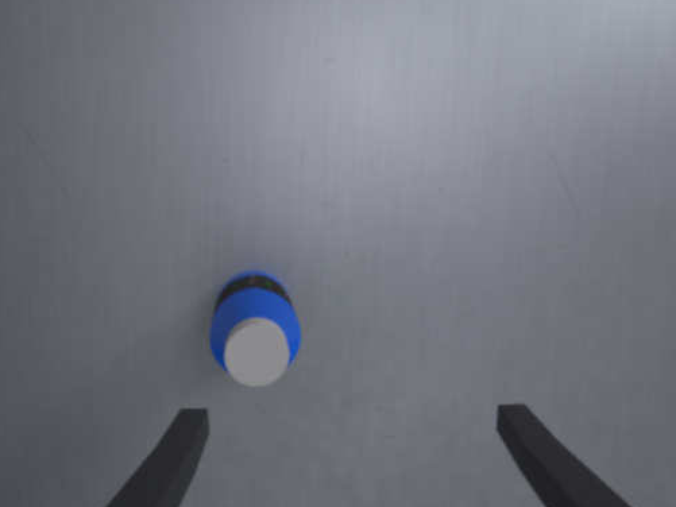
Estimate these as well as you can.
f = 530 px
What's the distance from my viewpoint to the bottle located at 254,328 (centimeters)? 24 cm.
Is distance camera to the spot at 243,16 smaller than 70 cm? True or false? True.
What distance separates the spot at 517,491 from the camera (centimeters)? 39 cm.
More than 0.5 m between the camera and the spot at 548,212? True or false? False.
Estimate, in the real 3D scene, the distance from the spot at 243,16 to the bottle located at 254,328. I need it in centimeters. 19 cm.
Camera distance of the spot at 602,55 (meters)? 0.36 m.
